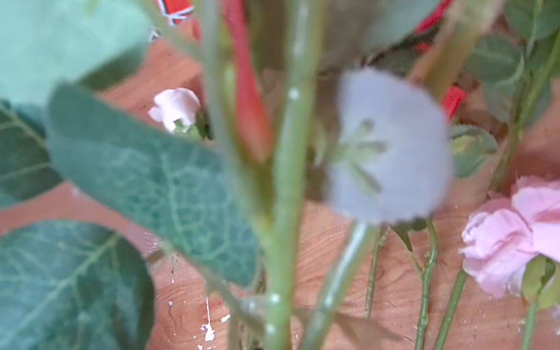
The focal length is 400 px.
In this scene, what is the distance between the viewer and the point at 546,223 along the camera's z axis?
0.19 metres

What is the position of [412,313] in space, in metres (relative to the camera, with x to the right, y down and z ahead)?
(0.086, 0.083, 0.266)

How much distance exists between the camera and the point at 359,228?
0.08 meters

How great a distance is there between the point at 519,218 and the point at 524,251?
0.01 metres

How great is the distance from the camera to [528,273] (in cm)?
20.1

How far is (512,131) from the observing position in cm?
25.2

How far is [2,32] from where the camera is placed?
0.06m

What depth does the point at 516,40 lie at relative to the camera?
263 mm

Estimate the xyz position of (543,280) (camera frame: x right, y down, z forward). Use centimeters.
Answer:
(12.9, 4.8, 19.8)

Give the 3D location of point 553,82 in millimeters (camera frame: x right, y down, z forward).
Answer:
(176, -57, 250)

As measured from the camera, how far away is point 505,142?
0.26m

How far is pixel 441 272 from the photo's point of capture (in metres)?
0.26

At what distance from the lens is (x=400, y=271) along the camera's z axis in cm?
27.7
